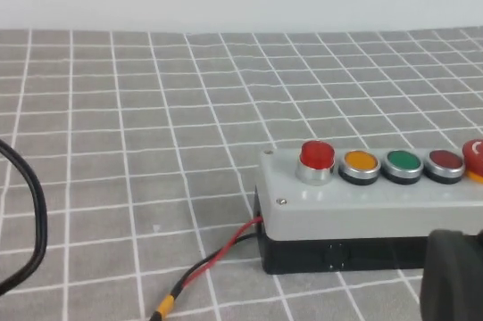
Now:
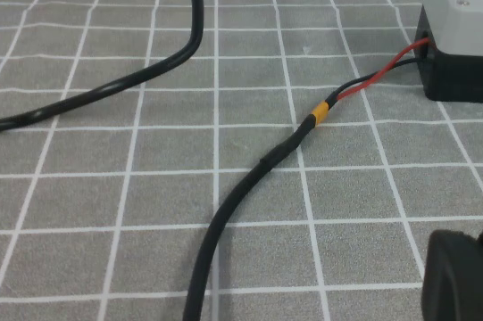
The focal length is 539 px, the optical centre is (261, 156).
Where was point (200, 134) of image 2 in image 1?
out of view
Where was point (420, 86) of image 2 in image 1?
[259, 259]
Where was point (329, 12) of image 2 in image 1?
[179, 180]
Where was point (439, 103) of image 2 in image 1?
[275, 277]
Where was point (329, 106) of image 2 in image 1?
[175, 297]
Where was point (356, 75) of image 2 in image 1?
[202, 253]
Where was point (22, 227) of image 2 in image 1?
out of view
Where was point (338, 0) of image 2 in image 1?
[187, 166]
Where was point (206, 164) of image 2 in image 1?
out of view
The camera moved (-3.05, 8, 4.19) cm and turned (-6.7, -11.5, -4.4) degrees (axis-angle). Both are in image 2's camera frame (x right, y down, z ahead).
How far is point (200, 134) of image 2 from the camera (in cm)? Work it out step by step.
Same point in image 1: out of view, so can't triangulate
Depth ≈ 32.6 cm
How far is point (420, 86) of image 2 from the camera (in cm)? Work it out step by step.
Same point in image 1: (259, 259)
Lens distortion: small
Corrected for the turn = (259, 259) rotated by (6.7, 11.5, 4.4) degrees = (362, 200)
Shift in y = 200 - 86 = 114 px
Pixels from centre = 200 - 156 = 44 px
Depth = (focal length * move down - pixels from centre * move ahead) / shift = (539 * 8 - 44 * 4.19) / 114 = (4312 - 184.36) / 114 = 4127.64 / 114 = 36.2 cm
